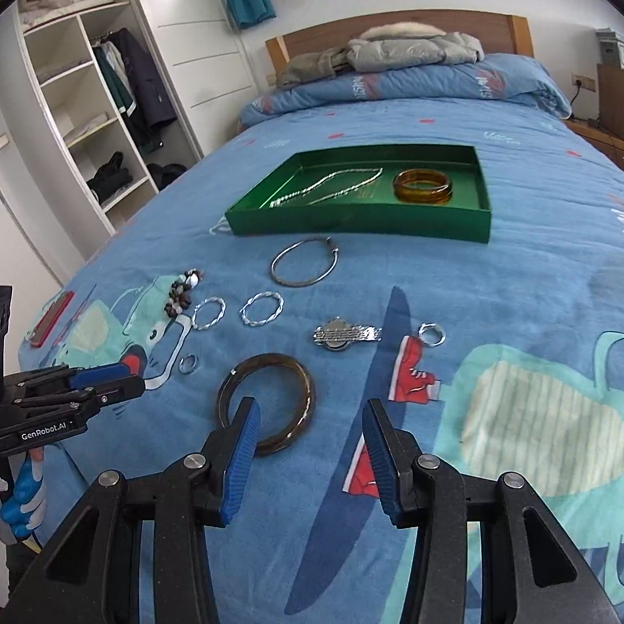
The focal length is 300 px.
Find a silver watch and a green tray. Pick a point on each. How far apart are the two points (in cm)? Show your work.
Silver watch: at (343, 332), depth ≈ 20.8 cm
Green tray: at (366, 224), depth ≈ 27.8 cm
Difference in the image plane ≈ 11.1 cm
Depth difference = 27.8 − 20.8 = 7.0 cm
Total distance = √(difference in the image plane² + depth difference²) = √(11.1² + 7.0²) = 13.1 cm
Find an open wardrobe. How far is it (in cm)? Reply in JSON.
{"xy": [102, 120], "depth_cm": 87.4}
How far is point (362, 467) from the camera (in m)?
0.155
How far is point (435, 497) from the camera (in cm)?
6.1
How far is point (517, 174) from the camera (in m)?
0.319
